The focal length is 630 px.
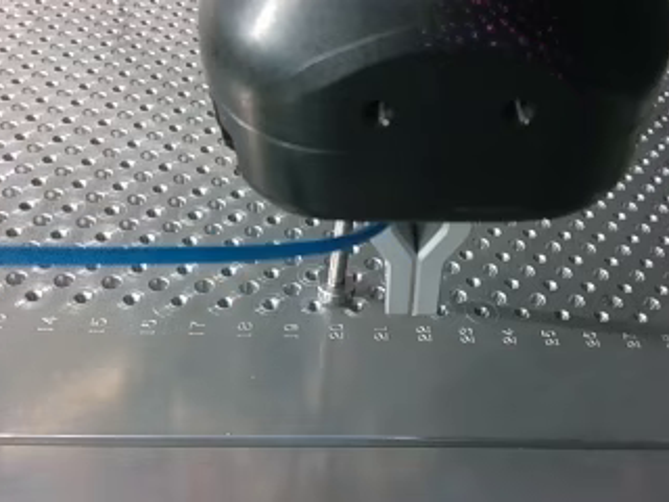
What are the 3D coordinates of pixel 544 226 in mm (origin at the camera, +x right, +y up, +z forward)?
(118, 14, 353)

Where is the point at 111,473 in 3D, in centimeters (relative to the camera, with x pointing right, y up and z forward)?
(-7.7, -7.7, 22.2)

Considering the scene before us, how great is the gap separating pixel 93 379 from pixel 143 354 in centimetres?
2.1

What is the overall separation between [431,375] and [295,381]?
0.058 m

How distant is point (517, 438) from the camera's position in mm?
247

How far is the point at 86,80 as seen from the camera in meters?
0.416

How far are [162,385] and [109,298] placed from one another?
5.5 cm

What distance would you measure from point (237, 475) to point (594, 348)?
17.0 centimetres

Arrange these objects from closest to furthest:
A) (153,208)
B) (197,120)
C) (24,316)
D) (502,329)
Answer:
1. (24,316)
2. (502,329)
3. (153,208)
4. (197,120)

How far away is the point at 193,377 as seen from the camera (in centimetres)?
25.5

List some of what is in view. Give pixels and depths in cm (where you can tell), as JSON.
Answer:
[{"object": "thin post", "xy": [335, 275], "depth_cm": 28.7}, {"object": "blue cable", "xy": [124, 254]}]

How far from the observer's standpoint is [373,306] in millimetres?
293

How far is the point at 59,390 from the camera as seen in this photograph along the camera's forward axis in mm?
245

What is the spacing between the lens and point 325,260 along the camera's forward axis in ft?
1.035

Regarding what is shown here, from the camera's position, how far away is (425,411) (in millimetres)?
253

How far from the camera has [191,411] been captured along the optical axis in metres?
0.243

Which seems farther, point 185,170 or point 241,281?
point 185,170

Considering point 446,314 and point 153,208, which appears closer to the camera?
point 446,314
